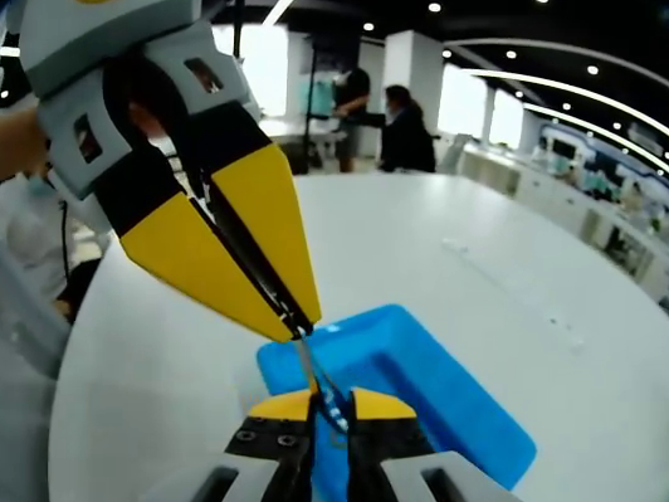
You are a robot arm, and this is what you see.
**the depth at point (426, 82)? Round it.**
About 300cm from the camera.

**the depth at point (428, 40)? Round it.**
About 263cm from the camera.

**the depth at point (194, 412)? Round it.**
About 16cm from the camera.

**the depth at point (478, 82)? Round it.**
About 373cm from the camera.

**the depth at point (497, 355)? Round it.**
About 23cm from the camera.

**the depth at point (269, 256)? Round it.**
About 6cm from the camera.

